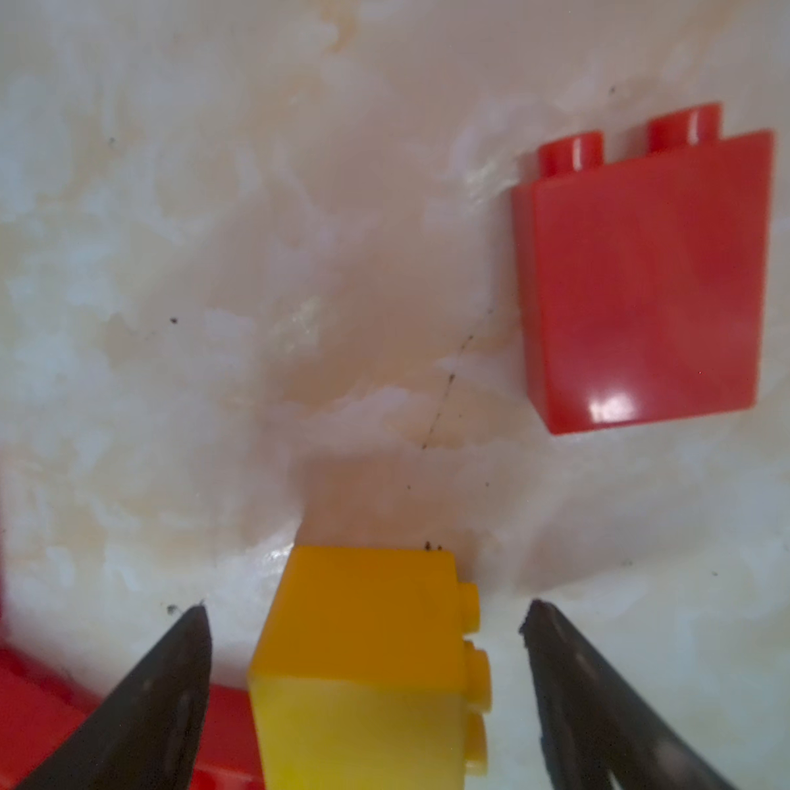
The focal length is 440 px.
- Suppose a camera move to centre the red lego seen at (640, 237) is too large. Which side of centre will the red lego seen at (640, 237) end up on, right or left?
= left
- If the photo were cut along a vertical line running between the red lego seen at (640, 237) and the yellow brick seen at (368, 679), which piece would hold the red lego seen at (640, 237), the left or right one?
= right
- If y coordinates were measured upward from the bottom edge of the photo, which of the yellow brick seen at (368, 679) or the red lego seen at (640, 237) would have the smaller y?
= the yellow brick
